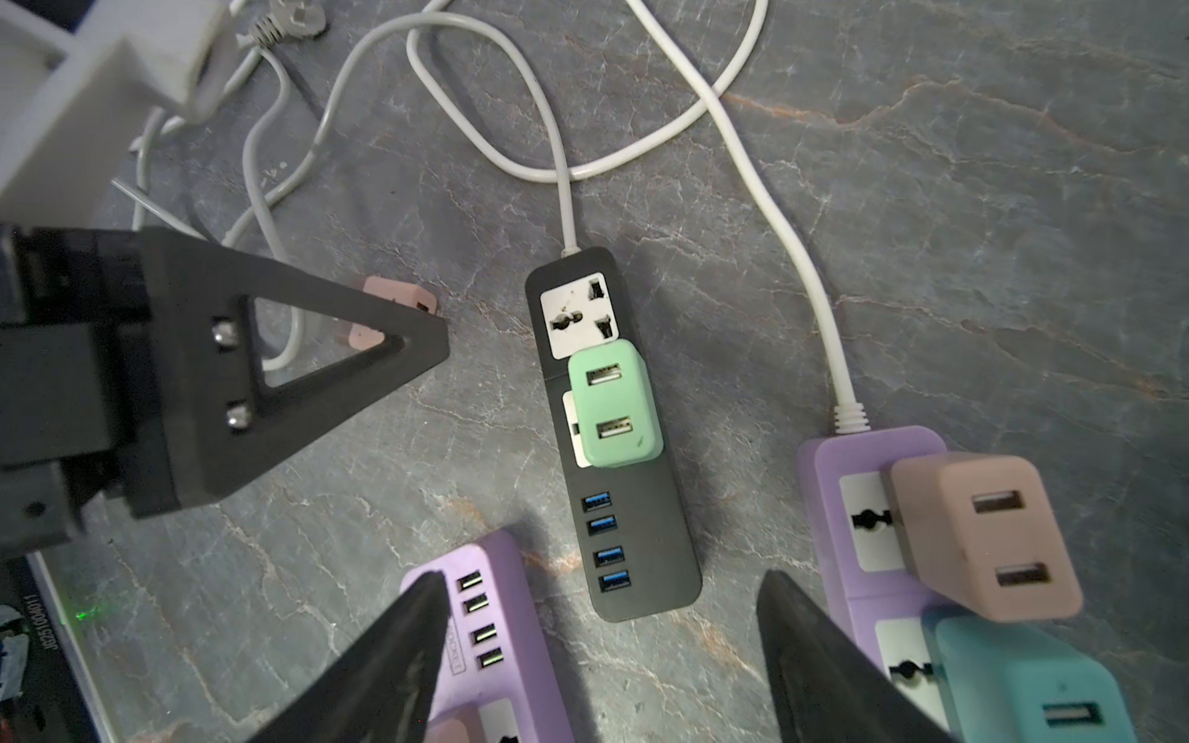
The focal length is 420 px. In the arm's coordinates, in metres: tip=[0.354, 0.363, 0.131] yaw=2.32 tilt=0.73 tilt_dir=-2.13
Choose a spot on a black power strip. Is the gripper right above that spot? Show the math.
Black power strip: pixel (636, 547)
Where the gripper would land: (642, 533)
Offset right in the picture ≈ -0.003 m
Offset up in the picture ≈ -0.005 m
Picture right, in the arm's axes = (cos(yaw), sin(yaw)) = (cos(2.32), sin(2.32)) = (-0.681, 0.732)
Picture up, in the arm's axes = (-sin(yaw), cos(yaw)) = (-0.732, -0.681)
Move = offset right × picture right + offset up × picture up = -0.003 × (-0.681, 0.732) + (-0.005) × (-0.732, -0.681) = (0.006, 0.001) m
Goal = tip + move = (0.354, 0.363) + (0.006, 0.001) = (0.360, 0.364) m
Distance to move = √(0.006² + 0.001²) = 0.006 m
Lined up (within 0.02 m)? 0.006 < 0.02, so yes
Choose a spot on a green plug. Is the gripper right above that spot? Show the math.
Green plug: pixel (615, 406)
Where the gripper would land: (642, 533)
Offset right in the picture ≈ -0.004 m
Offset up in the picture ≈ 0.046 m
Picture right, in the arm's axes = (cos(yaw), sin(yaw)) = (cos(2.32), sin(2.32)) = (-0.681, 0.732)
Picture up, in the arm's axes = (-sin(yaw), cos(yaw)) = (-0.732, -0.681)
Move = offset right × picture right + offset up × picture up = -0.004 × (-0.681, 0.732) + 0.046 × (-0.732, -0.681) = (-0.031, -0.034) m
Goal = tip + move = (0.354, 0.363) + (-0.031, -0.034) = (0.323, 0.329) m
Distance to move = √((-0.031)² + (-0.034)²) = 0.046 m
Lined up (within 0.02 m)? 0.046 ≥ 0.02, so no
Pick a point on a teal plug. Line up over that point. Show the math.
Teal plug: pixel (1030, 682)
Where the gripper would land: (642, 533)
Offset right in the picture ≈ 0.106 m
Offset up in the picture ≈ -0.025 m
Picture right, in the arm's axes = (cos(yaw), sin(yaw)) = (cos(2.32), sin(2.32)) = (-0.681, 0.732)
Picture up, in the arm's axes = (-sin(yaw), cos(yaw)) = (-0.732, -0.681)
Move = offset right × picture right + offset up × picture up = 0.106 × (-0.681, 0.732) + (-0.025) × (-0.732, -0.681) = (-0.054, 0.095) m
Goal = tip + move = (0.354, 0.363) + (-0.054, 0.095) = (0.300, 0.458) m
Distance to move = √((-0.054)² + 0.095²) = 0.109 m
Lined up before the move (within 0.02 m)? 0.109 ≥ 0.02, so no
